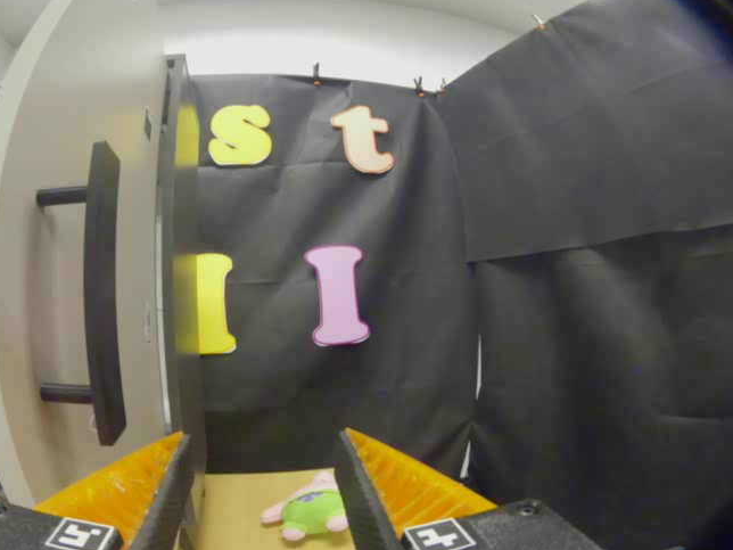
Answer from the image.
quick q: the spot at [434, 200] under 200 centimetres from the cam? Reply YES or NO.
YES
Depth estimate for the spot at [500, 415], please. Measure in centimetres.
It's 100.0 centimetres away.
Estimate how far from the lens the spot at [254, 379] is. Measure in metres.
0.950 metres, roughly.
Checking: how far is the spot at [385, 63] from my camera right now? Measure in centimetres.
The spot at [385, 63] sits about 121.1 centimetres away.
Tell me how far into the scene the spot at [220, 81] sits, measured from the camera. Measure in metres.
That's 1.036 metres.
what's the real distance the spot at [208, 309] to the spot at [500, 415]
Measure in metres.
Estimated: 0.946 metres.
